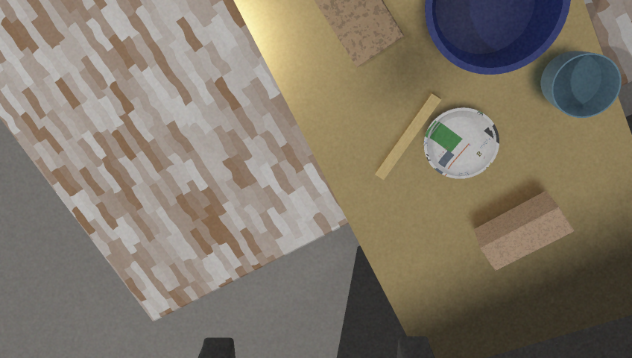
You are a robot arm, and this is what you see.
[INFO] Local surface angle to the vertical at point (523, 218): 0 degrees
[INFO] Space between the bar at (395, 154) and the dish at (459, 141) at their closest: 0.5 cm
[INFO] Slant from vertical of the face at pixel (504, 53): 9 degrees
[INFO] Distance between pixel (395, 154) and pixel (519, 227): 12.0 cm
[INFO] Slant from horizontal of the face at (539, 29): 84 degrees
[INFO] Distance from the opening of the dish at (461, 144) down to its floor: 1.0 cm
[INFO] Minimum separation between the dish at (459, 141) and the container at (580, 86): 4.5 cm
